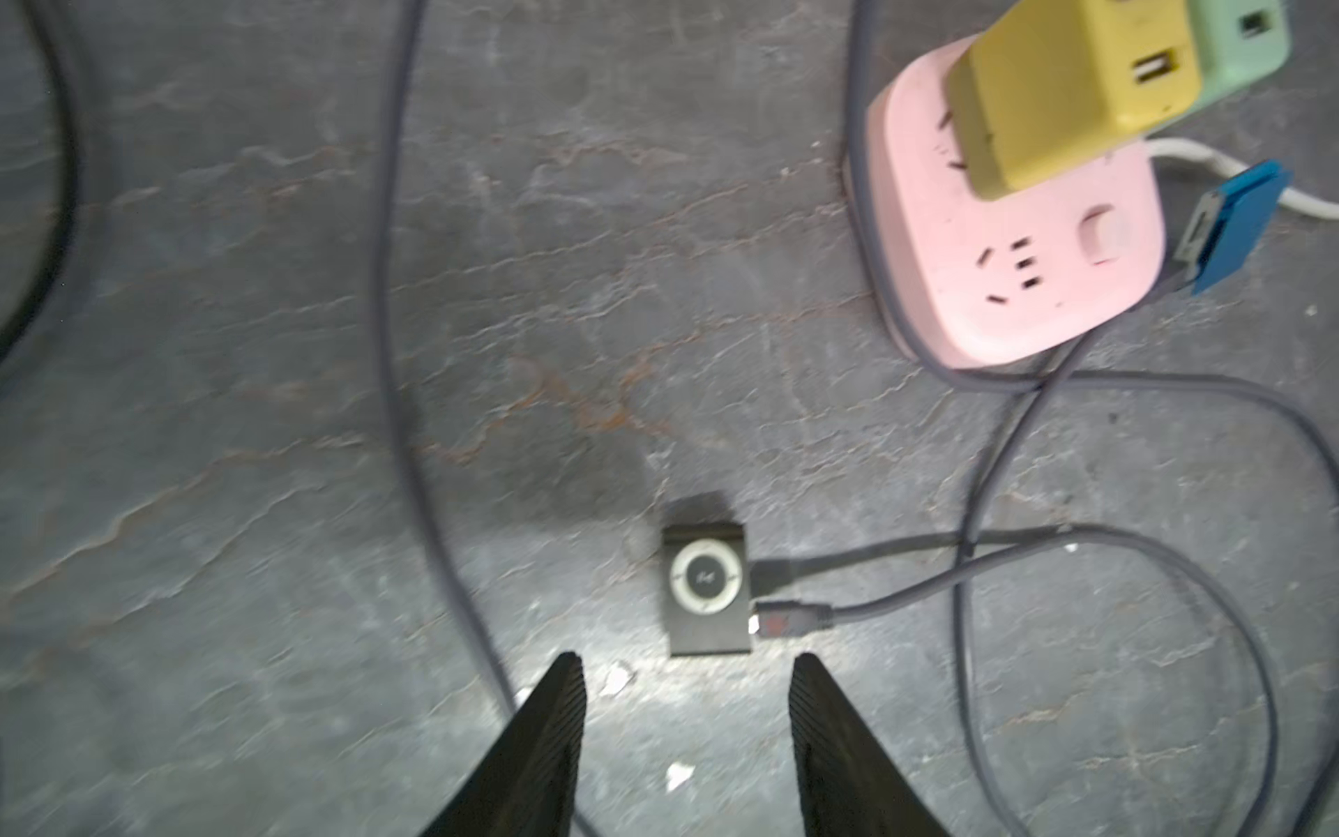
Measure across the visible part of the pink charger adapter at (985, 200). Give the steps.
Real span ≈ 9.6 cm
Edges: (878, 229), (1149, 158)
Span in pixels = √((1149 − 878)² + (229 − 158)²) = 280 px
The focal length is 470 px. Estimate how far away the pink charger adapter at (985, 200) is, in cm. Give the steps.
Depth = focal length × real span ÷ span in pixels = 470 × 9.6 ÷ 280 = 16.1 cm
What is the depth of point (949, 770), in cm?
18.7
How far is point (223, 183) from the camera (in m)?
0.135
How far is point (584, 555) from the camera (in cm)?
15.8
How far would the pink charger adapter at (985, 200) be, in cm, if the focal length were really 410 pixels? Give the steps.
Depth = focal length × real span ÷ span in pixels = 410 × 9.6 ÷ 280 = 14.1 cm
